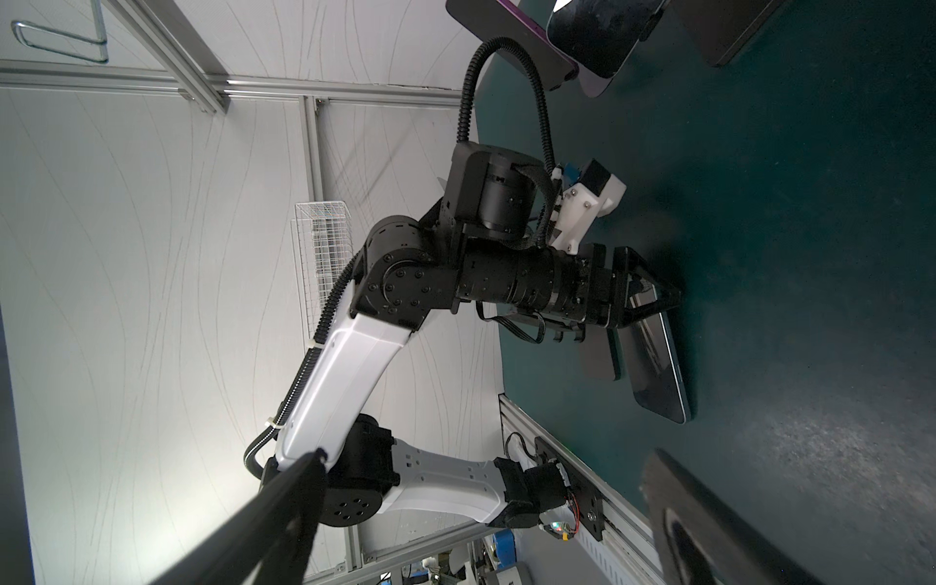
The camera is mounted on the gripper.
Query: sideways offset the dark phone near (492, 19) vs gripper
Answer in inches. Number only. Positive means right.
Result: 0.4
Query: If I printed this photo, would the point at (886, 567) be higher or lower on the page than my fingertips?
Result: lower
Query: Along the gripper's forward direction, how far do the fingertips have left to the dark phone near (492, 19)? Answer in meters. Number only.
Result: 0.352
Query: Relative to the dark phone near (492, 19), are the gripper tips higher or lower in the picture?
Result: lower
